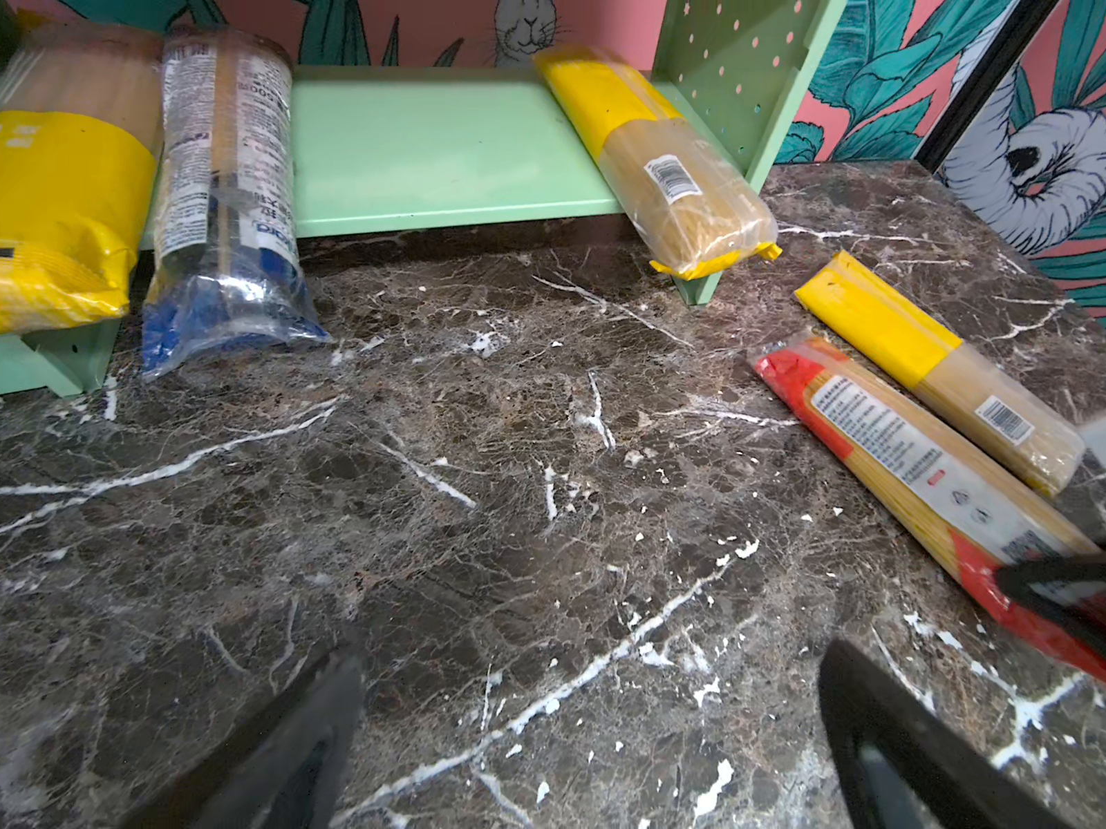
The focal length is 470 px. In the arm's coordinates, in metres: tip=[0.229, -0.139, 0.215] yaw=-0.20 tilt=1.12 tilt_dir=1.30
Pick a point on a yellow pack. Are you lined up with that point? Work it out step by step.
Yellow pack: pixel (44, 194)
Where the gripper would land if lowered vertically: (527, 742)
Offset right in the image ~ -0.239 m
Offset up in the image ~ 0.183 m
Image right, in the arm's axes = (cos(yaw), sin(yaw)) = (cos(-0.20), sin(-0.20)) = (0.980, -0.199)
Image up, in the arm's axes = (-sin(yaw), cos(yaw)) = (0.199, 0.980)
Move = offset right * image right + offset up * image up = -0.239 * (0.980, -0.199) + 0.183 * (0.199, 0.980) = (-0.198, 0.227) m
Goal = tip + move = (0.229, -0.139) + (-0.198, 0.227) = (0.031, 0.088) m
Length of the move = sqrt((-0.198)**2 + 0.227**2) = 0.301 m
Lined up (within 0.02 m)? 0.301 >= 0.02, so no
